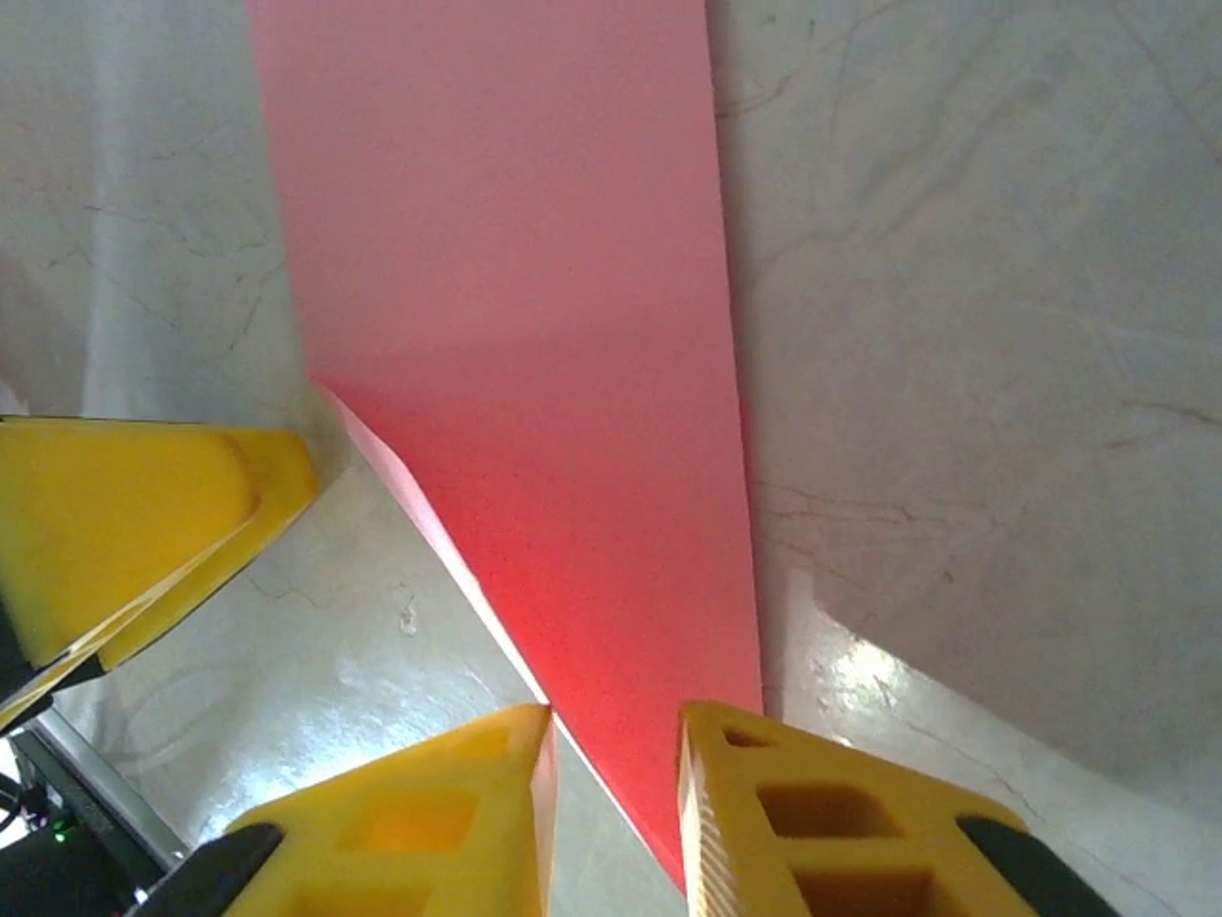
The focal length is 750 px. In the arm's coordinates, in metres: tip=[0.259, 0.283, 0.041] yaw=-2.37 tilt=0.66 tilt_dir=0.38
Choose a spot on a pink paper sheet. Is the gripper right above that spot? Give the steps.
Pink paper sheet: pixel (493, 170)
Where the gripper would land: (726, 650)
Offset right in the picture ≈ -0.042 m
Offset up in the picture ≈ 0.074 m
Picture right, in the arm's axes = (cos(yaw), sin(yaw)) = (cos(-2.37), sin(-2.37)) = (-0.717, -0.697)
Picture up, in the arm's axes = (-sin(yaw), cos(yaw)) = (0.697, -0.717)
Move = offset right * picture right + offset up * picture up = -0.042 * (-0.717, -0.697) + 0.074 * (0.697, -0.717) = (0.082, -0.024) m
Goal = tip + move = (0.259, 0.283) + (0.082, -0.024) = (0.341, 0.259) m
Length of the move = sqrt(0.082^2 + (-0.024)^2) = 0.085 m
Lined up (within 0.02 m)? 0.085 >= 0.02, so no
